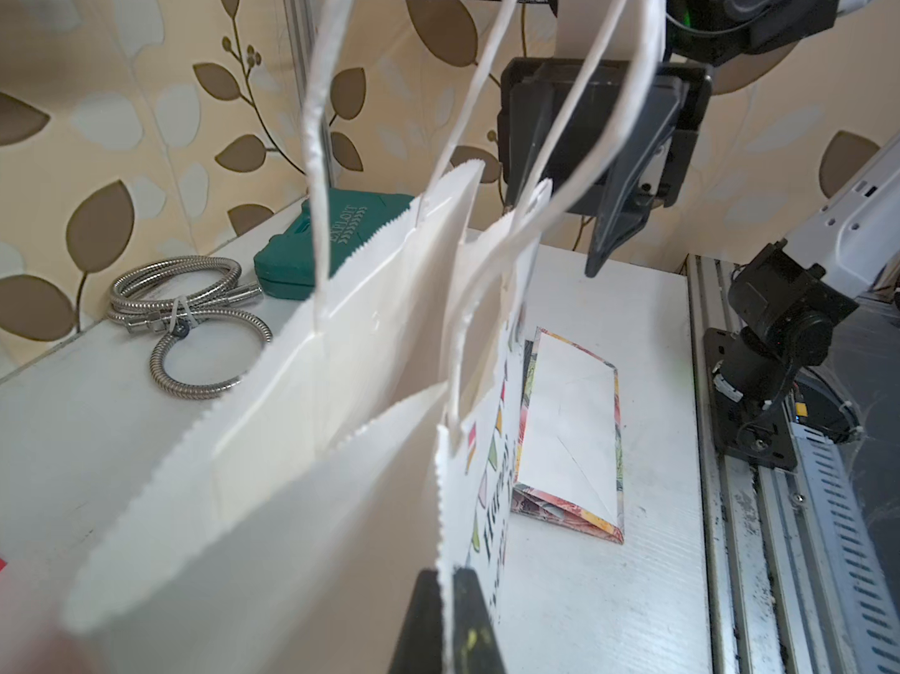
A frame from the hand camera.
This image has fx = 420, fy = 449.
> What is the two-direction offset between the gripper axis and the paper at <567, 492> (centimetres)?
It's 10.7 centimetres right and 18.0 centimetres down.
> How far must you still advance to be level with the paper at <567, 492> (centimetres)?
Around 21.7 centimetres to go.
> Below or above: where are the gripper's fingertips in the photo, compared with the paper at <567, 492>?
In the photo, the gripper's fingertips are below the paper at <567, 492>.
